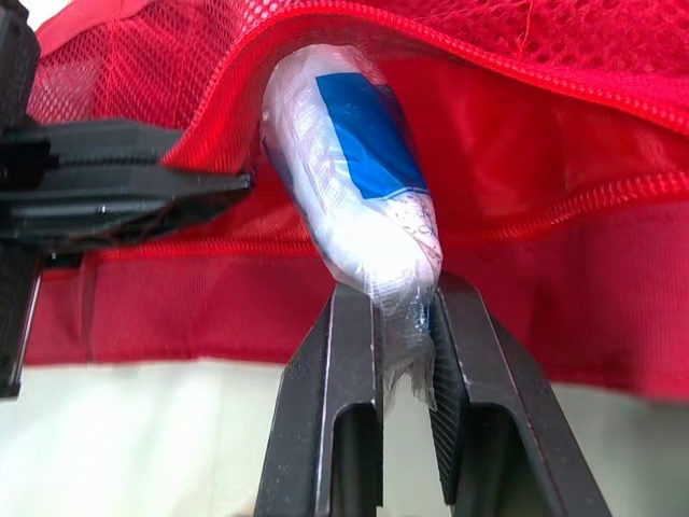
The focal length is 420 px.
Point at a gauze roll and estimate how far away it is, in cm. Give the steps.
Location: (334, 129)
Opposite edges: (319, 249), (428, 194)
Apparent span = sqrt((428 - 319)^2 + (249 - 194)^2) = 122 px
Physical span: about 2.4 cm
Distance from the camera = focal length * physical span / apparent span = 420 * 2.4 / 122 = 8.3 cm
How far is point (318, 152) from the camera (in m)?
0.086
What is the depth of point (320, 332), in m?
0.070
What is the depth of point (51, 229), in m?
0.112
